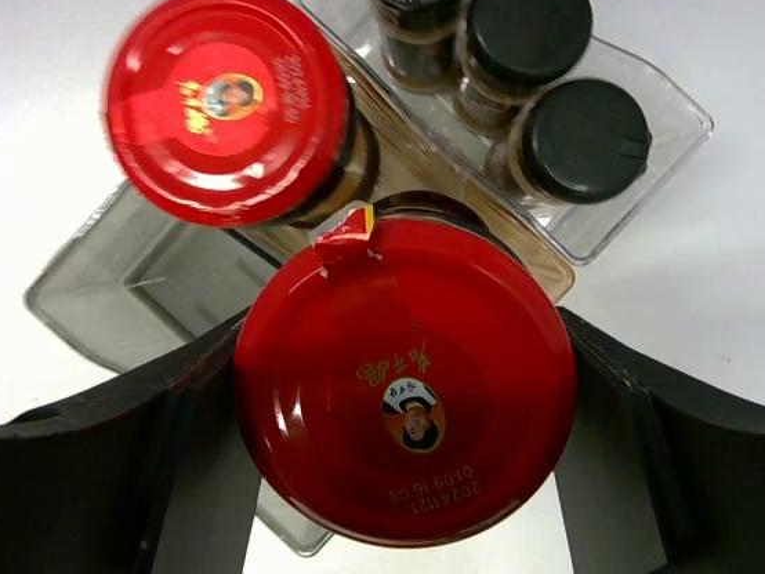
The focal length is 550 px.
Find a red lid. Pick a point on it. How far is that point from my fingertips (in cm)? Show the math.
Where the fingertips would meet: pixel (406, 316), depth ≈ 14.9 cm
Red lid: pixel (225, 101), depth ≈ 14.2 cm
Ahead = object depth - fingertip depth = 14.2 - 14.9 = -0.7 cm
Right of the fingertips ≈ -4.7 cm
Down from the fingertips ≈ -5.7 cm
Distance = √(ahead² + right² + down²) = √((-0.7)² + (-4.7)² + (-5.7)²) = 7.4 cm
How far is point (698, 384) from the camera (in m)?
0.088
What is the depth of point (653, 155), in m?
0.274
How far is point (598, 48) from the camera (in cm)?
27.5
